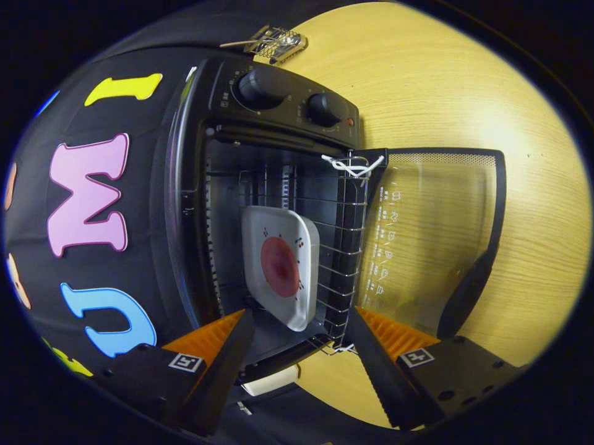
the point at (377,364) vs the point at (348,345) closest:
point at (377,364)
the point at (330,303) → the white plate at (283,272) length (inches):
3
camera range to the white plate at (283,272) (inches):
9
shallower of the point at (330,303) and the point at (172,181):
point at (172,181)
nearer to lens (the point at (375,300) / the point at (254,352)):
point at (254,352)
